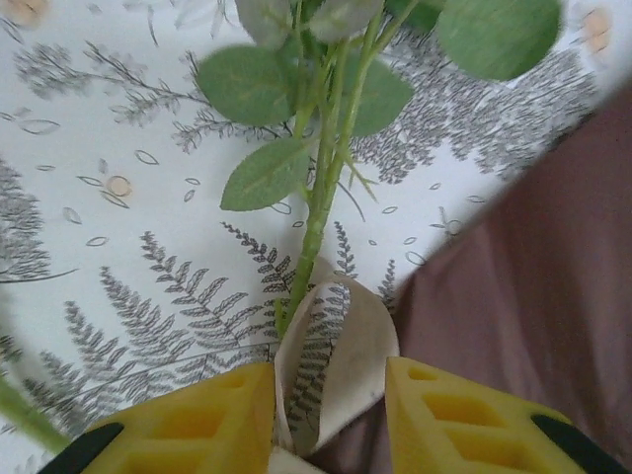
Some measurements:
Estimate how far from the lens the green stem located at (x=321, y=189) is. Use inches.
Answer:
~5.3 in.
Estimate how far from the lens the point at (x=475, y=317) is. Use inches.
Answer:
~6.6 in.
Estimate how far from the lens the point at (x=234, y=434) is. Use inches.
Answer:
~2.4 in.
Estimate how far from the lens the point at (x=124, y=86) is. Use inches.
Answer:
~5.3 in.
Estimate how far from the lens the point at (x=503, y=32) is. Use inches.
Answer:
~4.7 in.
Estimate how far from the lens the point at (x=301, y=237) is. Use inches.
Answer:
~5.9 in.
